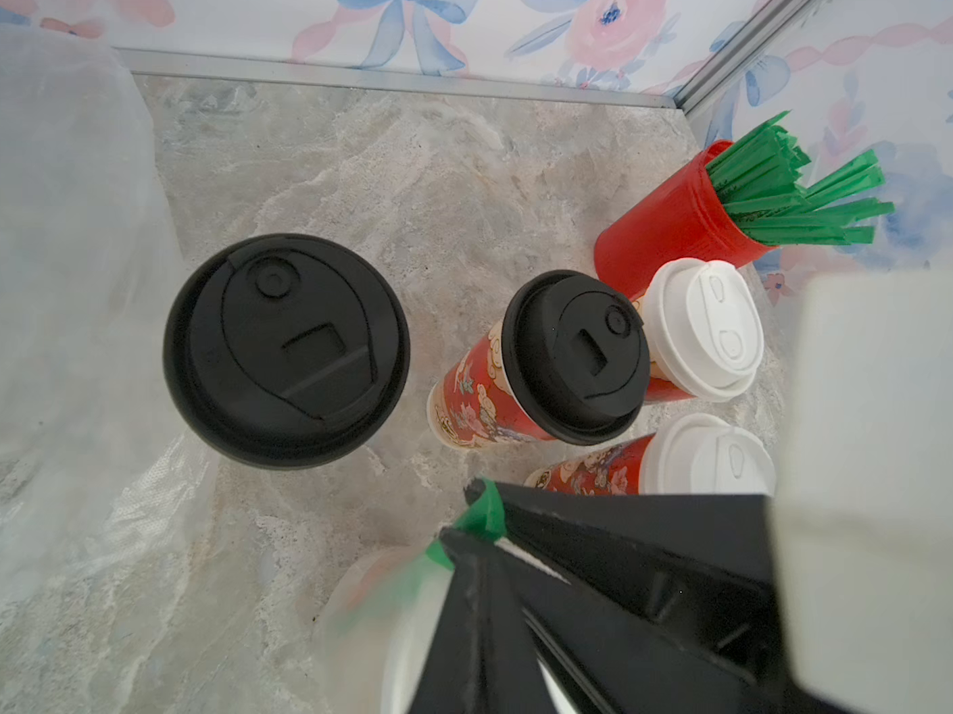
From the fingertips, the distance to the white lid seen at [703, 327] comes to 8.8 inches.
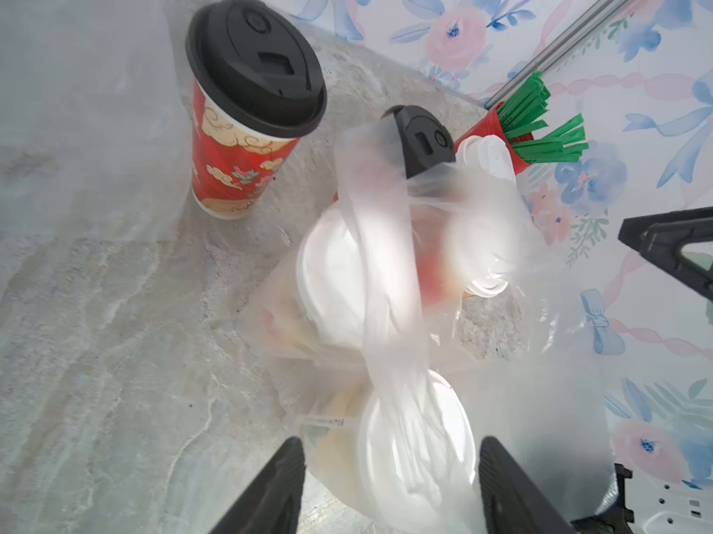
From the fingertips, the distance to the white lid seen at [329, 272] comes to 4.4 inches.
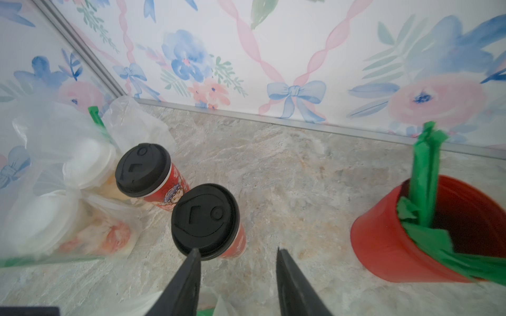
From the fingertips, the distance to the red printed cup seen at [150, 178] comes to 8.7 inches.
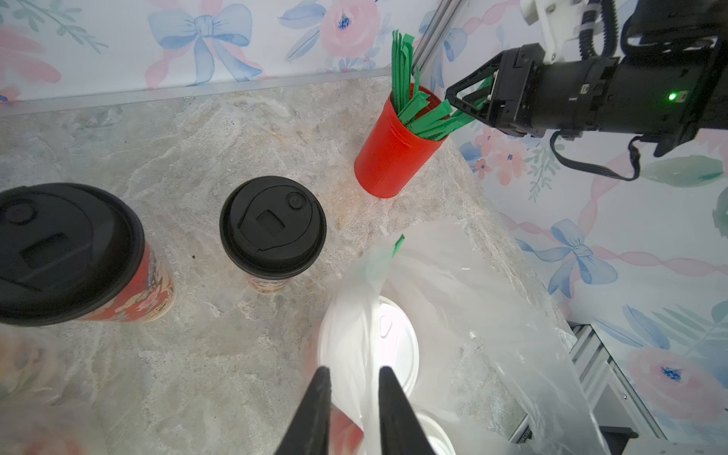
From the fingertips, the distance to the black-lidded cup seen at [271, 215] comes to 5.9 inches.
